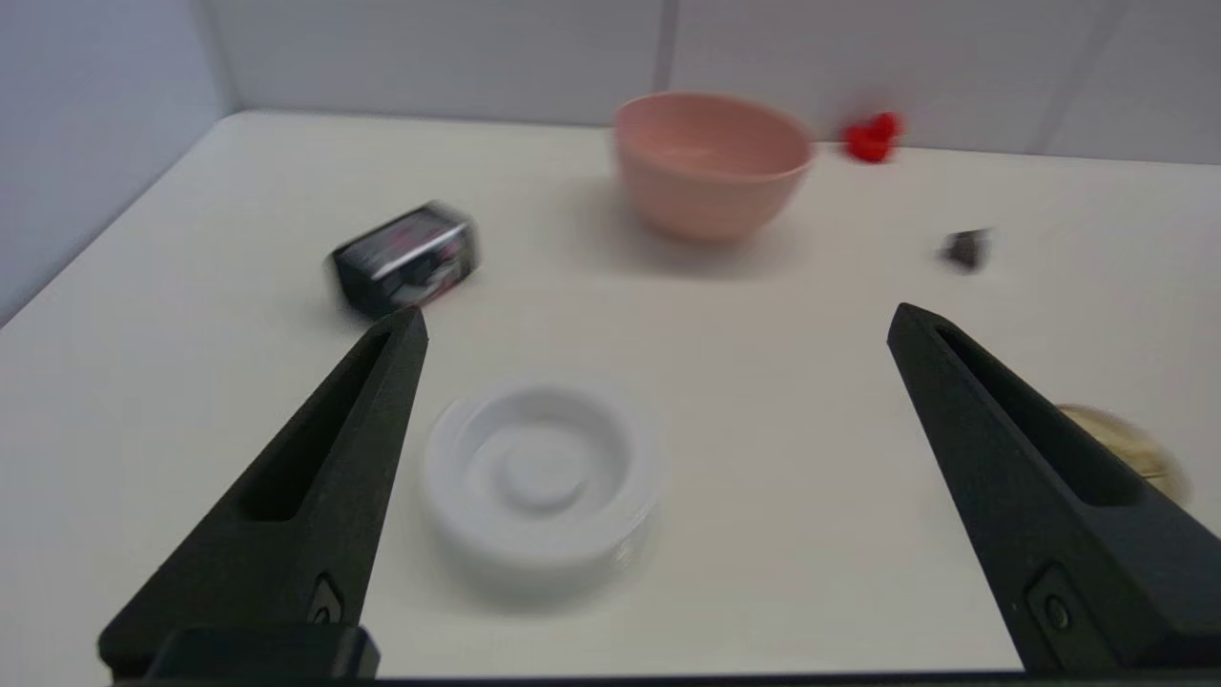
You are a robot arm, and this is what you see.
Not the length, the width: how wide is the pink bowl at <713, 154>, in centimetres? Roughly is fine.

12

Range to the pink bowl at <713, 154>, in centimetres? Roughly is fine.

50

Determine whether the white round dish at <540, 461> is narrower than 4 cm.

no

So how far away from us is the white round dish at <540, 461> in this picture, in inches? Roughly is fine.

11

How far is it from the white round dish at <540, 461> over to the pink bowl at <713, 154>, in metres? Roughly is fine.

0.33

